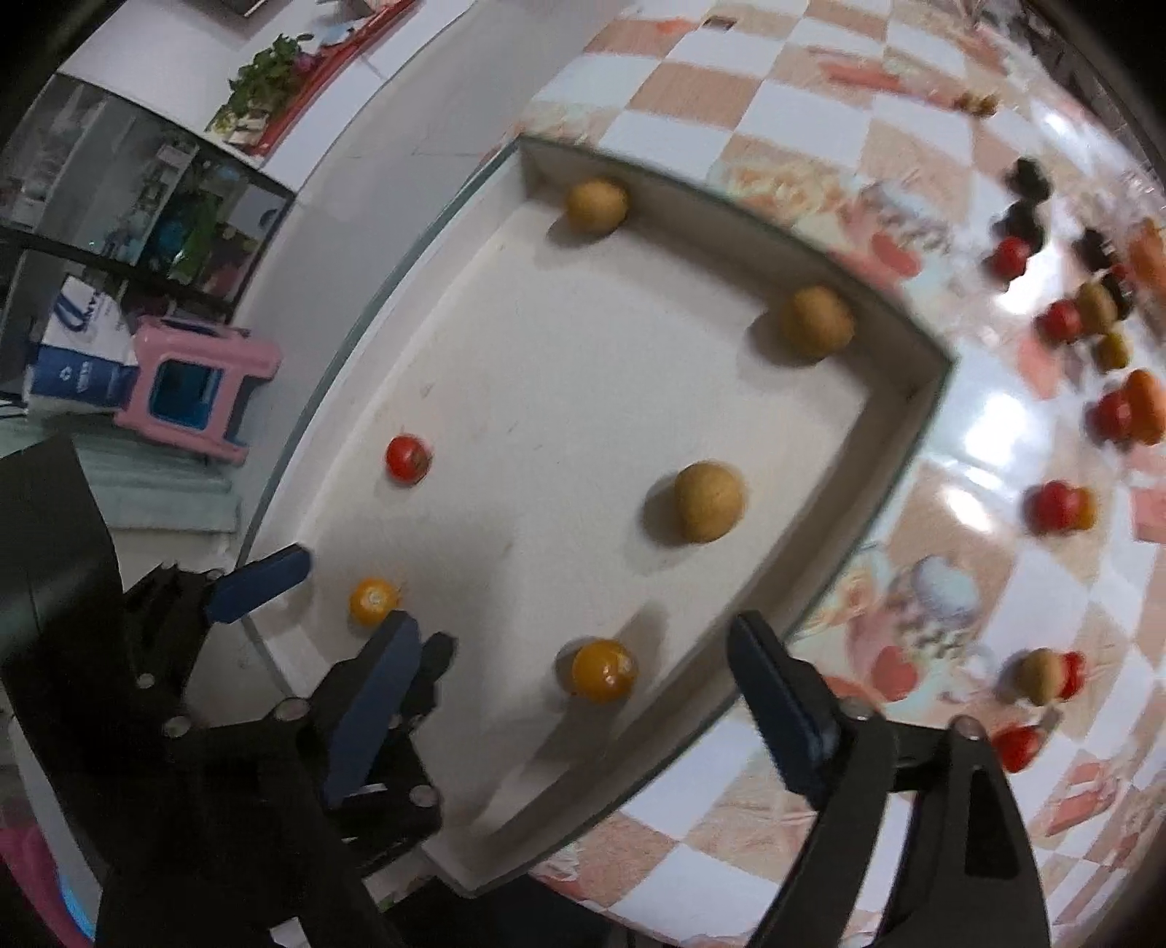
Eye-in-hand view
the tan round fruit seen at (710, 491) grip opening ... 0.02 metres
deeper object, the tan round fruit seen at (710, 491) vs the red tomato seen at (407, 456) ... The red tomato
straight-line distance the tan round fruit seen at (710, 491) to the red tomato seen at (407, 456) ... 0.12 metres
